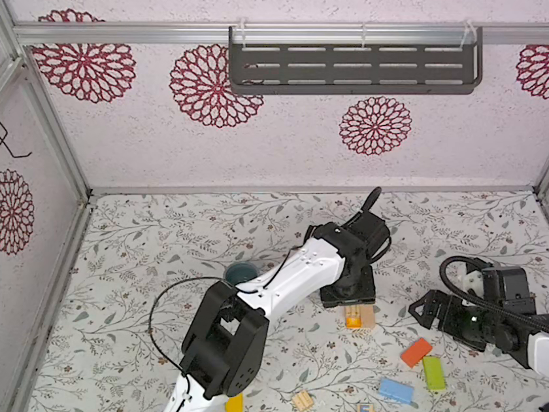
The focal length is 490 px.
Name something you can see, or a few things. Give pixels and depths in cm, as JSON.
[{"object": "blue wood block", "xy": [389, 388], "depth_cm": 90.2}]
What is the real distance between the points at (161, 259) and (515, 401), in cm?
78.1
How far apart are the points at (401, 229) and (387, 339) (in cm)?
30.1
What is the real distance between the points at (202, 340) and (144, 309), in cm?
44.5
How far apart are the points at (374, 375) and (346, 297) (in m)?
0.180
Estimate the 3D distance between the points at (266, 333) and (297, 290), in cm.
7.9
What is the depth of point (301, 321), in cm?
100.2
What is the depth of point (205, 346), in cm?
62.3
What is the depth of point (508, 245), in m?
1.134
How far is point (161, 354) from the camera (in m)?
0.600
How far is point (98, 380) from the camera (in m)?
0.922
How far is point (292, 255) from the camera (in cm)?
70.4
